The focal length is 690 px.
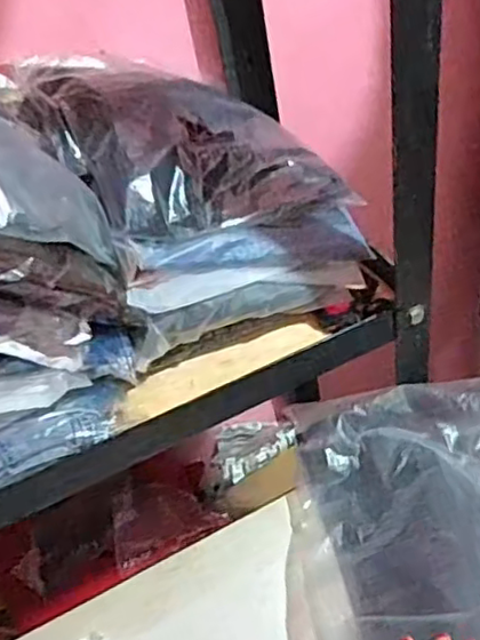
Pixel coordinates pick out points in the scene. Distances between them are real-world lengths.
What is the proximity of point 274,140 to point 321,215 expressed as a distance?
11.2 cm

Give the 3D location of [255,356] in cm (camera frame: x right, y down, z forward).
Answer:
(1.9, 4.3, 79.9)

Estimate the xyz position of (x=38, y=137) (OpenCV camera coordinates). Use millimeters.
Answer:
(-199, -179, 773)

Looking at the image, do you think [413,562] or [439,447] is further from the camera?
[439,447]

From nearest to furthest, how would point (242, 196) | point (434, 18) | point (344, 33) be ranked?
point (434, 18), point (242, 196), point (344, 33)

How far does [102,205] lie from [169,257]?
0.261ft

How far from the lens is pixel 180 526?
1243 millimetres

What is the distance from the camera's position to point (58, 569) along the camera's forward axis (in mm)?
1181

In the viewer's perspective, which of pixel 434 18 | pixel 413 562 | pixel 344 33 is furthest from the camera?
pixel 344 33

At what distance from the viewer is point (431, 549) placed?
0.66 meters

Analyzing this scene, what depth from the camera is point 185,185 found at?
0.74 meters

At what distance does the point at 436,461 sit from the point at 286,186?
34.9cm

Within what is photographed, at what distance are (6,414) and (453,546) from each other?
0.46 meters

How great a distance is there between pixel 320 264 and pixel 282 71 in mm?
289

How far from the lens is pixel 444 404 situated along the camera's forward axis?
80.3cm

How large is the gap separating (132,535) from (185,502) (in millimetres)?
122

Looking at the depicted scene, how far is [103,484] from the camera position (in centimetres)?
118.5

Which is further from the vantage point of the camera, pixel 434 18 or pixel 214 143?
pixel 214 143

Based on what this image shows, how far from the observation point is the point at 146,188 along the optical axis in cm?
71.0

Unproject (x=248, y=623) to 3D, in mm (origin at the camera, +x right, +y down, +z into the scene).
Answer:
(8, 339, 742)

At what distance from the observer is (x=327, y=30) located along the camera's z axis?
0.88m

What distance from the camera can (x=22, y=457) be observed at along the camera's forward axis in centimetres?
68.2
